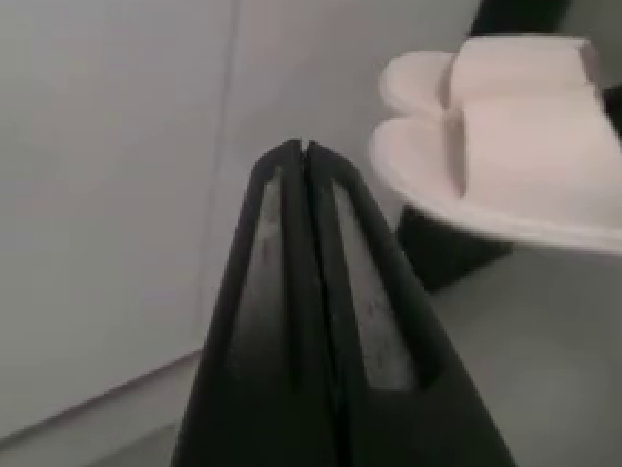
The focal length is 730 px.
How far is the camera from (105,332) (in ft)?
1.75

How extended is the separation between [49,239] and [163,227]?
0.09 metres

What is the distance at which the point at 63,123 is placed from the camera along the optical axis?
14.78 inches

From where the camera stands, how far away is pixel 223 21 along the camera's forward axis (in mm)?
408

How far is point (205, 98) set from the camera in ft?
1.44

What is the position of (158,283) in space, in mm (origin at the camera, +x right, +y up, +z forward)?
(-115, -37, 538)

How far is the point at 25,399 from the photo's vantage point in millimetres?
521

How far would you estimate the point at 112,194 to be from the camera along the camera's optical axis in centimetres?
43.9

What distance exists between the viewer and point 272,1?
0.42 meters

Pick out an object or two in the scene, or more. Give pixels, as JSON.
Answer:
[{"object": "white slippers", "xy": [536, 145]}]

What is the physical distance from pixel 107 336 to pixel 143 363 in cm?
7.3

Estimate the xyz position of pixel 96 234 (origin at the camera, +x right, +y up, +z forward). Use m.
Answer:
(-0.137, 0.000, 0.453)

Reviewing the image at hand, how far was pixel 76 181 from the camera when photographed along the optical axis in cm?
40.9

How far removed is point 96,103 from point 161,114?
4.9 cm

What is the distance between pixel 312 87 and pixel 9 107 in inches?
8.72
